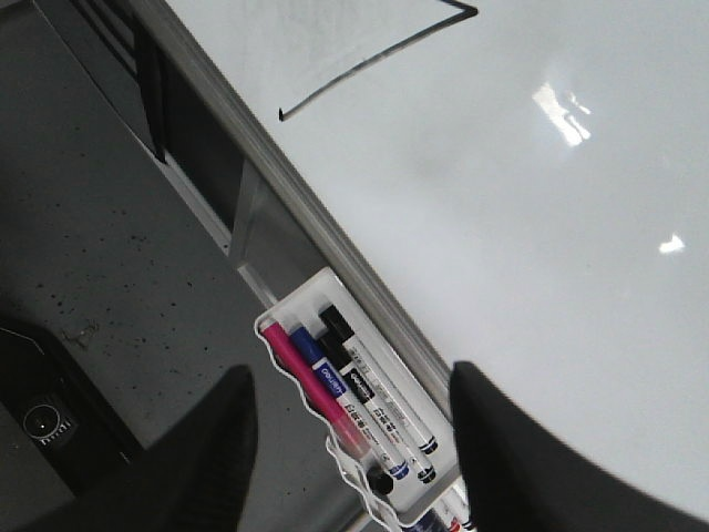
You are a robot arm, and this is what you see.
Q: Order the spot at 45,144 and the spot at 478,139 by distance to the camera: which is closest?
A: spot at 478,139
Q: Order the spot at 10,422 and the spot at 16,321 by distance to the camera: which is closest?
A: spot at 10,422
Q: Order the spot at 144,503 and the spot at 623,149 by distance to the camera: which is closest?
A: spot at 144,503
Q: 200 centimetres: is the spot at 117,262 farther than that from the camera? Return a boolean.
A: false
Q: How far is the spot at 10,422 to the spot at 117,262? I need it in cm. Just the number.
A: 36.8
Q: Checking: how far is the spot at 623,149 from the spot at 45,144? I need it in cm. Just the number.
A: 113.1
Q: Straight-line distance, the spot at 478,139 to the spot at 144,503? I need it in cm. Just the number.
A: 22.6
